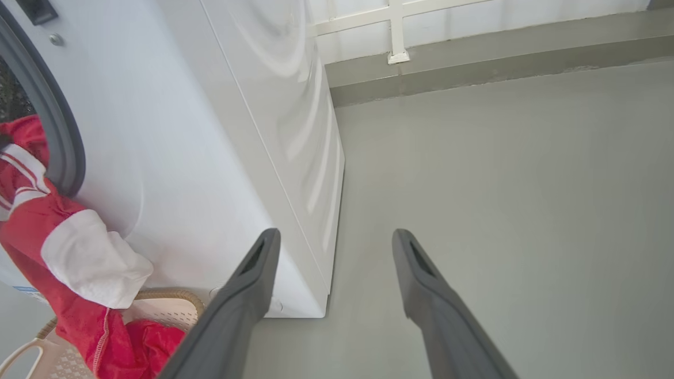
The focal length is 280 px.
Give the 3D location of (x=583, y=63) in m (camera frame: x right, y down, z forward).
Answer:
(0.768, -0.393, 0.913)

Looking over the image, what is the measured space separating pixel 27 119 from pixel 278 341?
43.4cm

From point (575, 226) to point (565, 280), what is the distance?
12.6cm

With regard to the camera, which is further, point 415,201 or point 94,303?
point 415,201

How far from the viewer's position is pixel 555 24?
3.503 ft

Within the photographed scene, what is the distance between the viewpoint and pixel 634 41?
2.849 feet

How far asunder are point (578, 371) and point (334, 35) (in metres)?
1.194

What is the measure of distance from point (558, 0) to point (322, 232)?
1.226m

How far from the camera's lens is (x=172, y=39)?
180 mm

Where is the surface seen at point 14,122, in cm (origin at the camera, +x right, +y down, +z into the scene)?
(-34.0, -7.3, 27.7)

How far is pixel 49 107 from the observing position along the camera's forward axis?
0.769ft

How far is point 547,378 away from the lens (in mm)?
350

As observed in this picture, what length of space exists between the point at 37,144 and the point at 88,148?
86mm

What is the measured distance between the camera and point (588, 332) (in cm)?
38.1

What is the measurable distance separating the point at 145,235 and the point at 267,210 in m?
0.162

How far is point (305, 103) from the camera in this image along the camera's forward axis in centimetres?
45.9

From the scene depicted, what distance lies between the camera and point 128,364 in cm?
35.9

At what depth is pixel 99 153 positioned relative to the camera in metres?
0.266

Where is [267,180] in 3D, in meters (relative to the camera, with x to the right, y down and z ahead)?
(-0.071, -0.009, 0.289)

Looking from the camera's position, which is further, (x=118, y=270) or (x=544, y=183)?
(x=544, y=183)

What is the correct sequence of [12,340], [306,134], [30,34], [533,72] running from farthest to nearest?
[533,72] > [12,340] > [306,134] > [30,34]

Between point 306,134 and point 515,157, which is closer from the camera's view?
point 306,134

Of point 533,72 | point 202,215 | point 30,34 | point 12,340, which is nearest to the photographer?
point 30,34
